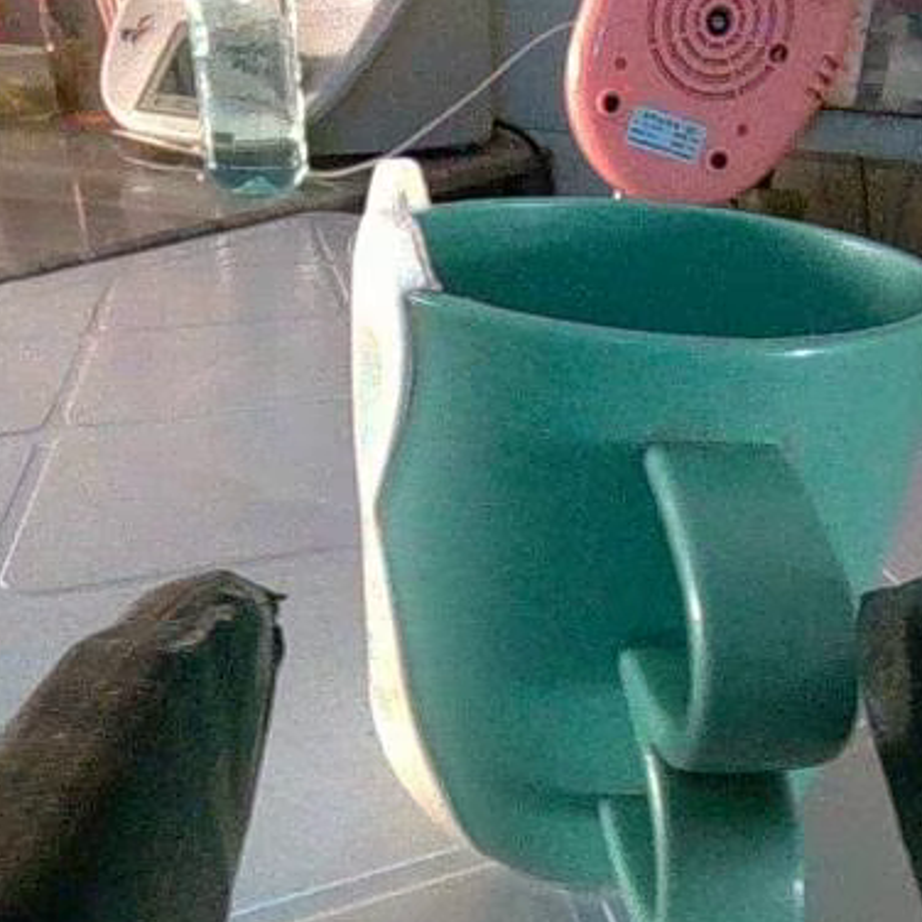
<question>Hit the teal mug sideways toward the farthest side edge of the frame. Which way is that, right or left?
A: right
B: left</question>
<answer>B: left</answer>
<question>To centre the teal mug in view, should the wrist camera pan right or left?
A: right
B: left</question>
<answer>A: right</answer>
